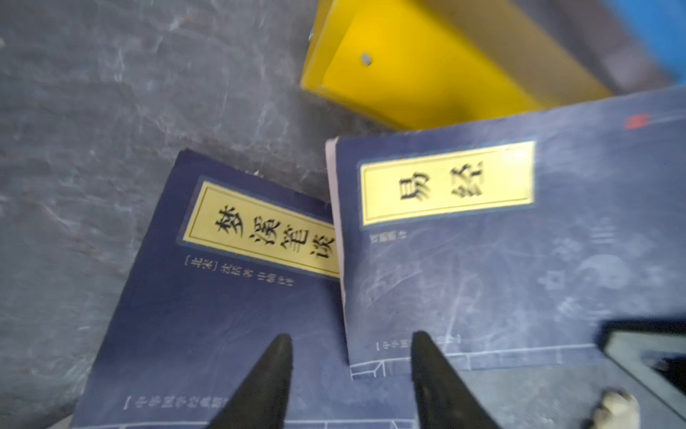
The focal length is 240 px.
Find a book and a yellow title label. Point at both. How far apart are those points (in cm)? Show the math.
Book: at (511, 227), depth ≈ 12.7 cm
Yellow title label: at (477, 179), depth ≈ 12.4 cm
Difference in the image plane ≈ 3.0 cm
Depth difference = 12.7 - 12.4 = 0.3 cm
Distance = √(difference in the image plane² + depth difference²) = √(3.0² + 0.3²) = 3.0 cm
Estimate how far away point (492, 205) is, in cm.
12.6
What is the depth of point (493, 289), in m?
0.13
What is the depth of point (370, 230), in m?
0.13
